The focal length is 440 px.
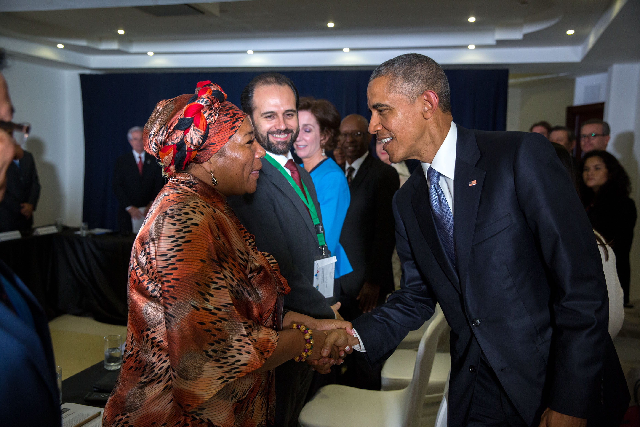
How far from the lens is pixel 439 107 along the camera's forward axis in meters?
1.48

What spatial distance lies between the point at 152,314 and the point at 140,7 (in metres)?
4.97

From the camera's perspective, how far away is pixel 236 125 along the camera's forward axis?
1.30 meters

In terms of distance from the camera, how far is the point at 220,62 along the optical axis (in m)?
7.04

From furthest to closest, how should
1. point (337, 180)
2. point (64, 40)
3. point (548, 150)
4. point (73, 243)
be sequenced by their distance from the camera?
point (64, 40)
point (73, 243)
point (337, 180)
point (548, 150)

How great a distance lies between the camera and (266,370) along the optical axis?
1.40 m

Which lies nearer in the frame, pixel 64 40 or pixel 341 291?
pixel 341 291

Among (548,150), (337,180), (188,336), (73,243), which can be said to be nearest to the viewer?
(188,336)

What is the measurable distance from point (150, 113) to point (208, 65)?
181 centimetres

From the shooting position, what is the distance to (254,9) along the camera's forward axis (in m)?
5.04

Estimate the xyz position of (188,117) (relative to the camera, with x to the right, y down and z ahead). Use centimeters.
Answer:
(-36, -26, 119)

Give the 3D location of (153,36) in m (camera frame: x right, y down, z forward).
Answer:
(-2.51, -2.66, 6.58)

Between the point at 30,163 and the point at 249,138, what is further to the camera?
the point at 30,163

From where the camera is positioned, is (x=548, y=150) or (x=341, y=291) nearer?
(x=548, y=150)

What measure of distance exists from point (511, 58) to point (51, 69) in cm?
775

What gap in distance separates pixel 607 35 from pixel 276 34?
4.08m

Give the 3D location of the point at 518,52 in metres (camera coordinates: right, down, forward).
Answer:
(2.85, -2.31, 6.27)

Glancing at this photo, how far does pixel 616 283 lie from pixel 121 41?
726cm

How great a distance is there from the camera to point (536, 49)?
20.4 feet

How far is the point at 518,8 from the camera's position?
4.93m

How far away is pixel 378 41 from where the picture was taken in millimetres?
6199

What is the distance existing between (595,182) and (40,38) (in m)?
7.43

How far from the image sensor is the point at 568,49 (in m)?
6.15
